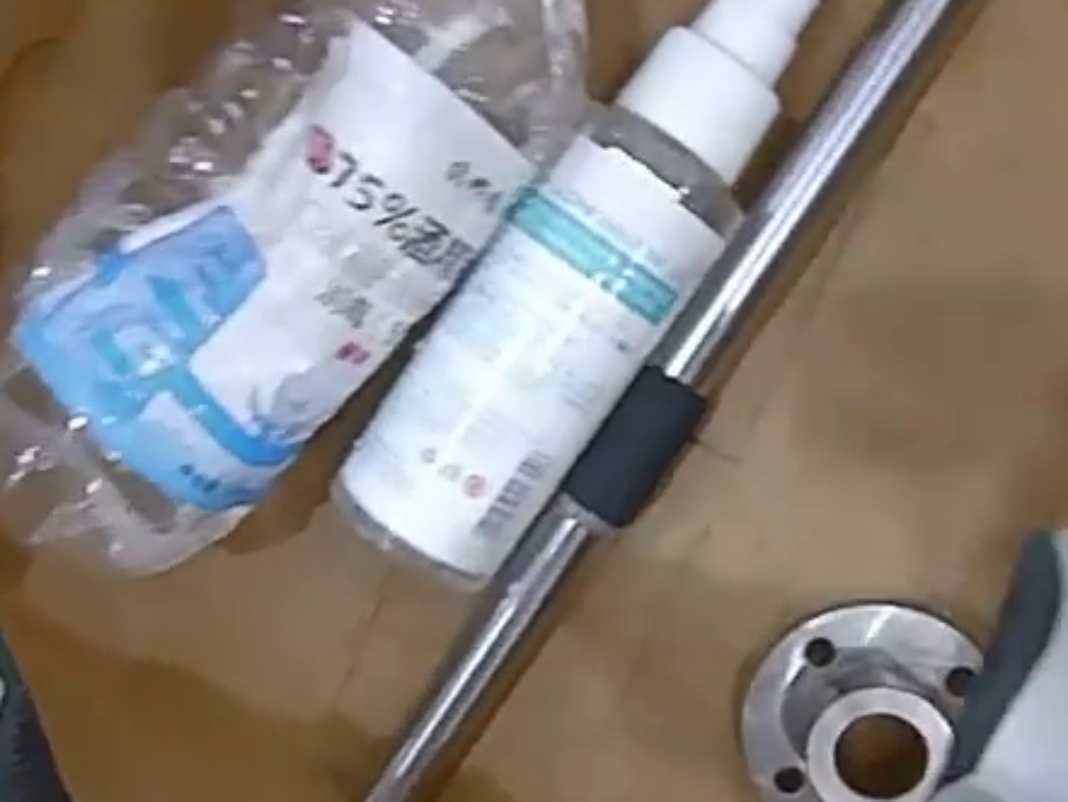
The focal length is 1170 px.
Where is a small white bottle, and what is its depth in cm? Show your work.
Pixel: (606, 248)
Endpoints: (524, 198), (679, 306)
Apparent size = √((679 − 524)² + (306 − 198)²) = 189 px
True size ≈ 3.8 cm
Depth = focal length × true size ÷ apparent size = 1170 × 3.8 ÷ 189 = 23.5 cm
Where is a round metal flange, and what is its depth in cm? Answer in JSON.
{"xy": [856, 691], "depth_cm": 26.0}
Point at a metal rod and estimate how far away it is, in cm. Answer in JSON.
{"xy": [856, 122], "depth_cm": 23.6}
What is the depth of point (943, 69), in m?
0.24
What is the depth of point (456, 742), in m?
0.28
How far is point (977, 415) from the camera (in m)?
0.25
